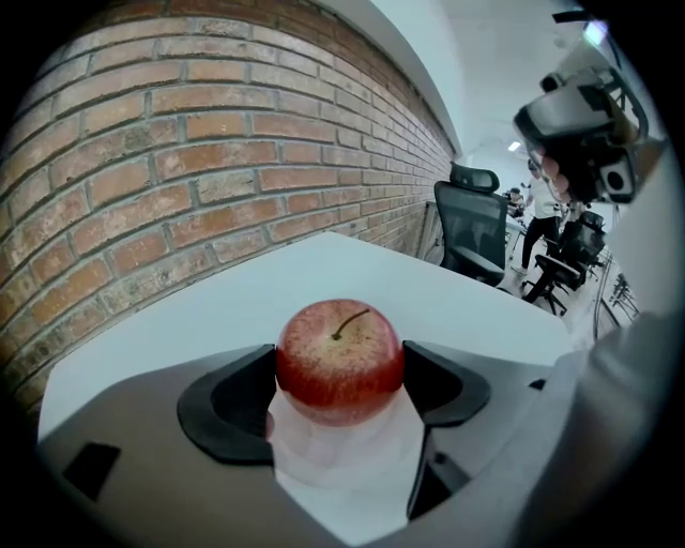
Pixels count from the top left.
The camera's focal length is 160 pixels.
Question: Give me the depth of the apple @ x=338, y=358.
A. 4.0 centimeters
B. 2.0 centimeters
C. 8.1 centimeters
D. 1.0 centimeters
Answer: C.

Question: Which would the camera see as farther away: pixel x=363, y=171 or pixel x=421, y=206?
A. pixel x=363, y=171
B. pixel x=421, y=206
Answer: B.

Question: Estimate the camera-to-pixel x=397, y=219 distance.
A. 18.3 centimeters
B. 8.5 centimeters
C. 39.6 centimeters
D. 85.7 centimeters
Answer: D.

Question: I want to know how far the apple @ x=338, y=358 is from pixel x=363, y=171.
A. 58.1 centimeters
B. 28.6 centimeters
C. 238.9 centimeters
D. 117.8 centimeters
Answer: A.

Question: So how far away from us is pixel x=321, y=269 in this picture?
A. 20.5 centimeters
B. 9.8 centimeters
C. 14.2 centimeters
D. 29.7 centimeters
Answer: D.

